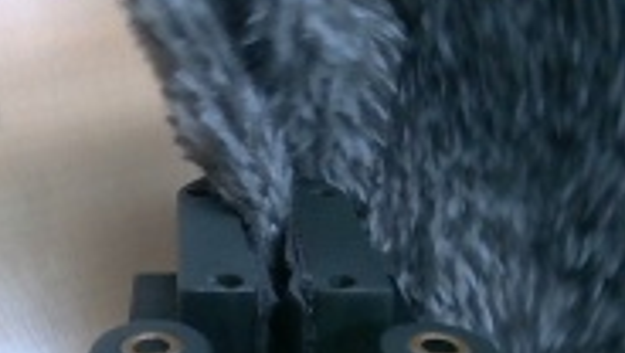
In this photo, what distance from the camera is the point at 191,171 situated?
0.478 ft

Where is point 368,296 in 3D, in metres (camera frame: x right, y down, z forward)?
(0.006, 0.014, 0.085)

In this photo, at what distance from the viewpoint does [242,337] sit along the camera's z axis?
85 mm

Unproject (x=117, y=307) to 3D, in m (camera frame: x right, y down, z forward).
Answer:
(-0.034, 0.023, 0.123)

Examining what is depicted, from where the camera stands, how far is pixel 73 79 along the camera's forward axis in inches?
5.84

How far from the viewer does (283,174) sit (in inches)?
4.28

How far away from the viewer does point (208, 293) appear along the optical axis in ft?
0.273

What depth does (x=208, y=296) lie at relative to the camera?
8.3 centimetres

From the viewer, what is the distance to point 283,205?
4.13 inches

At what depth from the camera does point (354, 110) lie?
12.1cm

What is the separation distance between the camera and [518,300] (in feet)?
0.421
